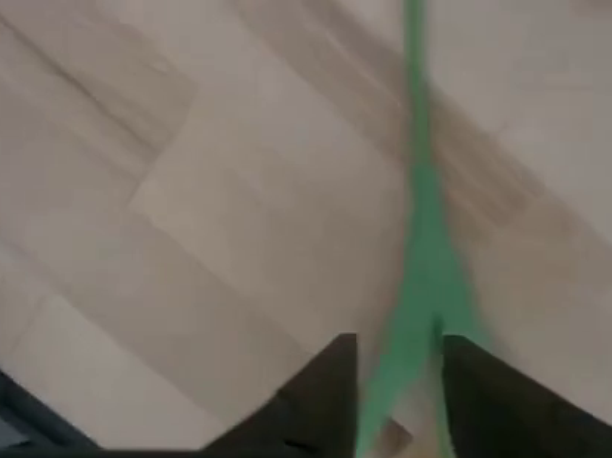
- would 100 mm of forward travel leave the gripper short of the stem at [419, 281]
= Nope
